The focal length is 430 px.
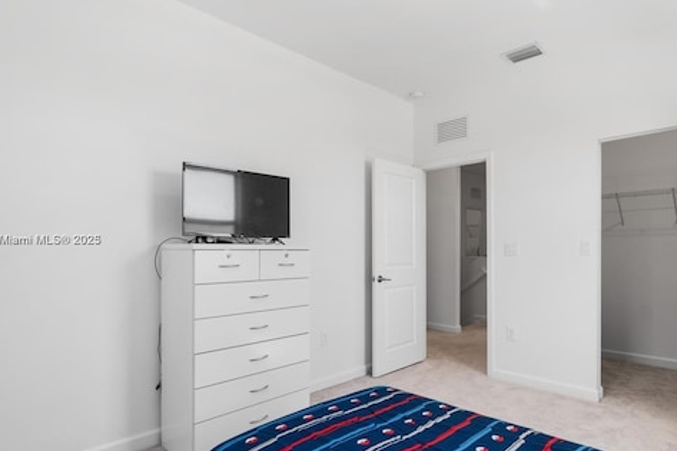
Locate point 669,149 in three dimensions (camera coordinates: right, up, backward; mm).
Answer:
(3191, 731, -3875)

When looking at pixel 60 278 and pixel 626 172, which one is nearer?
pixel 60 278

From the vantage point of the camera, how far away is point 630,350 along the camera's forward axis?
411 centimetres

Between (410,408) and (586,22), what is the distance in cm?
287

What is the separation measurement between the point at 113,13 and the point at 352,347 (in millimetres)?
2967

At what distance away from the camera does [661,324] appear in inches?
153

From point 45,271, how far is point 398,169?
2829mm

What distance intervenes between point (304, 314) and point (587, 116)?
265 cm

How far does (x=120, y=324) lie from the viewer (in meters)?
2.56

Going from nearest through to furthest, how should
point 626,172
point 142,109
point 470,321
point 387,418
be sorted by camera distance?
point 387,418 → point 142,109 → point 626,172 → point 470,321

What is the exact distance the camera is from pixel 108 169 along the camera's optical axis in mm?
2562

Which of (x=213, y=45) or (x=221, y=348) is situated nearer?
(x=221, y=348)

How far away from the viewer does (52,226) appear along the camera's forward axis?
2.37 m

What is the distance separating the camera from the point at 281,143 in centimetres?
340

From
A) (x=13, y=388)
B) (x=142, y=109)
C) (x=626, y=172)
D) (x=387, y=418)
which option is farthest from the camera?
(x=626, y=172)

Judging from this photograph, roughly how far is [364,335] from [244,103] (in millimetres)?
2244

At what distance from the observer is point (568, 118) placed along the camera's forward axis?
333 centimetres

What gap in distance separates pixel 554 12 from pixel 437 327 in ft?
14.3

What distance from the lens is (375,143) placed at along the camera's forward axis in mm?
4136

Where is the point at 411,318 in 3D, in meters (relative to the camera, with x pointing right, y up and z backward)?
(0.74, -0.93, -4.17)

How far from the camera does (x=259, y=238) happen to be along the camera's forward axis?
3.00 metres

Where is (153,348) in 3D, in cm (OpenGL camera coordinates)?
(-111, -75, -267)

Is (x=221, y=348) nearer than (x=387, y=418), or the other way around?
(x=387, y=418)
